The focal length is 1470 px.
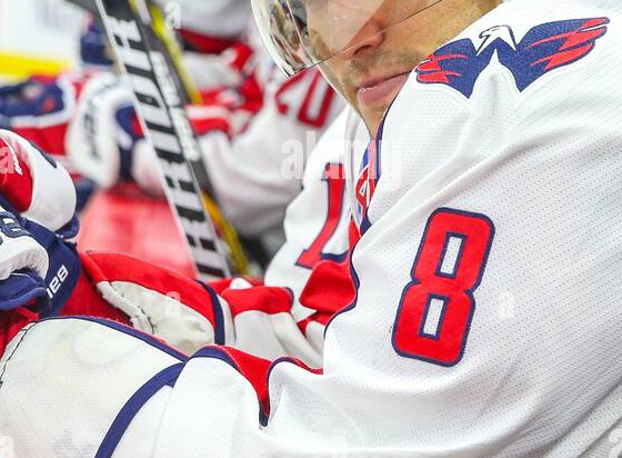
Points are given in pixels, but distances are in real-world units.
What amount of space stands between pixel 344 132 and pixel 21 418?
2.59 feet

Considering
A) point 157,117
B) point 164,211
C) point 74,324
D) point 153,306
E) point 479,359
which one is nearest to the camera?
point 479,359

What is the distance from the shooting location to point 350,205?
1730 millimetres

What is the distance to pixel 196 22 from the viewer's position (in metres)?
4.29

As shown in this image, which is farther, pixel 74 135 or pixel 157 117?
pixel 74 135

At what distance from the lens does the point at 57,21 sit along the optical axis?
346 inches

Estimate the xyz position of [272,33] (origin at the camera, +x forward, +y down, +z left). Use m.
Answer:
(1.46, -0.19, 0.04)

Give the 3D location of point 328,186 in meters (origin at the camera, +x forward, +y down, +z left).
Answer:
(1.90, -0.06, -0.02)

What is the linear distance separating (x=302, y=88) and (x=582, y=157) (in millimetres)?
1707

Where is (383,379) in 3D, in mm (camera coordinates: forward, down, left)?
(1066, 109, -53)

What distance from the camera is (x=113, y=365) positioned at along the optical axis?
118 centimetres

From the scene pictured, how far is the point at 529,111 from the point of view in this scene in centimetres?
108

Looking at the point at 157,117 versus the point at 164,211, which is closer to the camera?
the point at 157,117

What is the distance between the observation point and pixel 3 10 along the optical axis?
880 centimetres

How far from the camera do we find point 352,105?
4.88 ft

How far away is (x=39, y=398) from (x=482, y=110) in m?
0.42

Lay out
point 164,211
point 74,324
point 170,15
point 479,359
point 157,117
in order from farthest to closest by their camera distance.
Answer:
point 170,15 > point 164,211 > point 157,117 > point 74,324 > point 479,359

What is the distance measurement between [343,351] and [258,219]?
66.9 inches

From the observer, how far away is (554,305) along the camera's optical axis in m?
1.04

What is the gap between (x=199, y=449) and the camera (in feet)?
3.65

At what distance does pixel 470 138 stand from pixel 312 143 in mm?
1667

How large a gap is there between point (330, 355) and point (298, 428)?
0.06 meters

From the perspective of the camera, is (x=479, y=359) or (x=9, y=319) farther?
(x=9, y=319)
